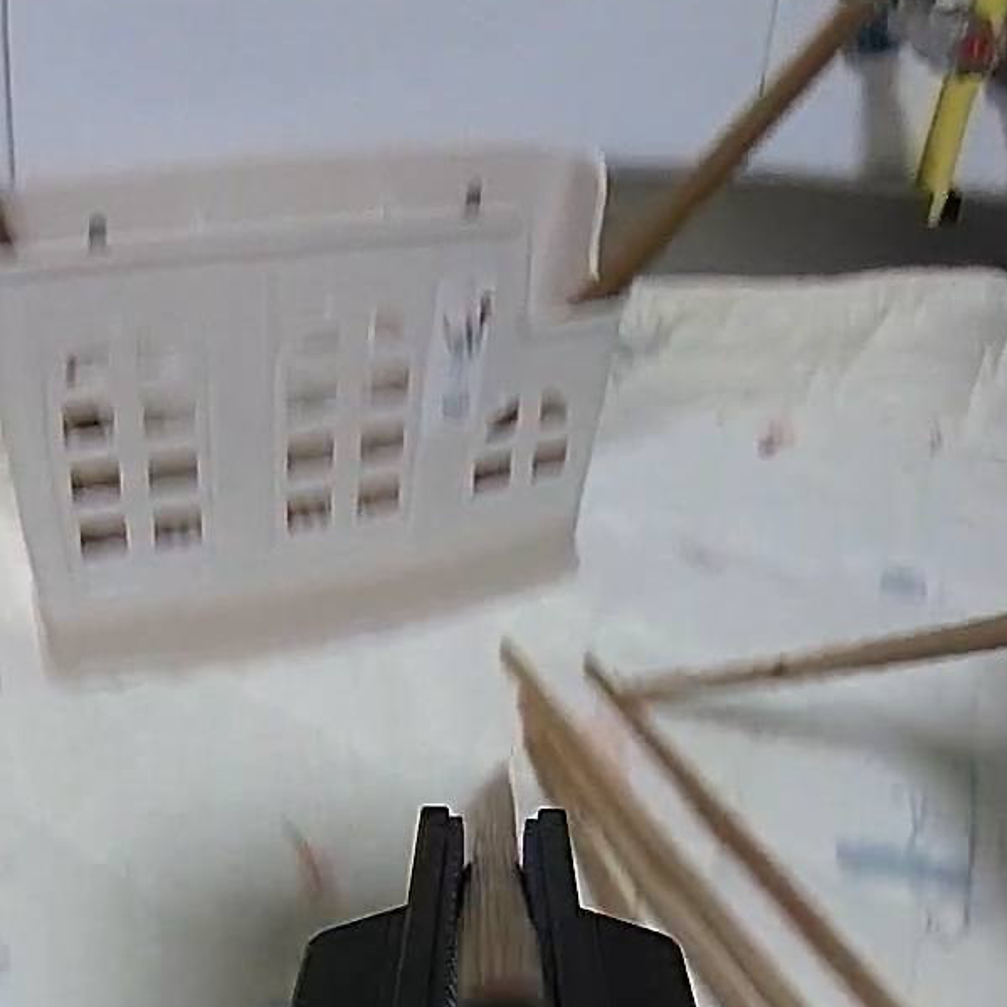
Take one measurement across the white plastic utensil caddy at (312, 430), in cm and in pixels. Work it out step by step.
True size: about 15.2 cm
Edge pixels: (284, 160), (333, 632)
Size in the image = sqrt((333 - 284)^2 + (632 - 160)^2) = 475 px
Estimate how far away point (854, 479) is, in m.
0.459
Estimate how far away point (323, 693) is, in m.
0.320
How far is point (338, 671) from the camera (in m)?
0.328
